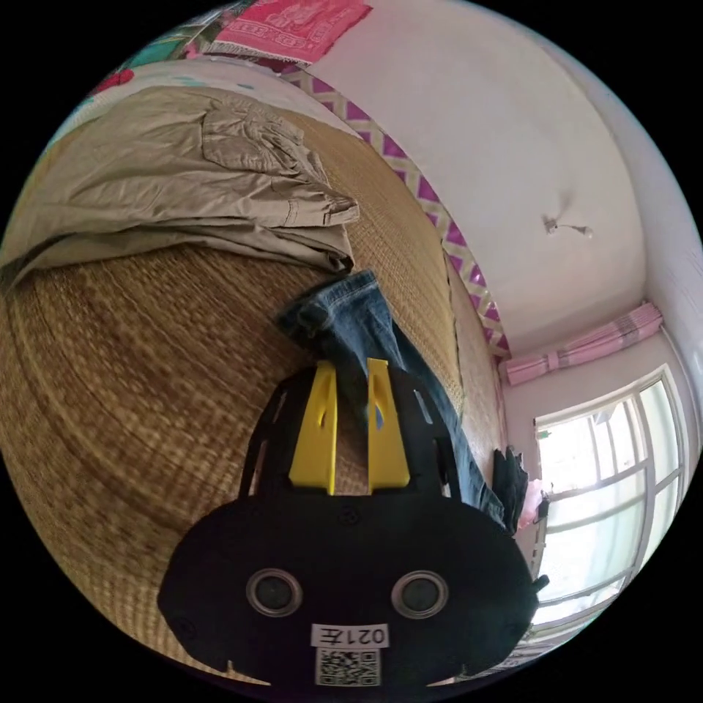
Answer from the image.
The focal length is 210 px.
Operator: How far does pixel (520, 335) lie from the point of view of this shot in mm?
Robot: about 1984 mm
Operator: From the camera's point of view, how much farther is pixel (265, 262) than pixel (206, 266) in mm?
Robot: about 52 mm
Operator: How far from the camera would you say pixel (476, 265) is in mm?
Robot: about 1656 mm
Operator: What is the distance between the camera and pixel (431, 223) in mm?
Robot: about 1461 mm
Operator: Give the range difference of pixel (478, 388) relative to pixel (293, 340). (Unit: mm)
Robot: about 692 mm
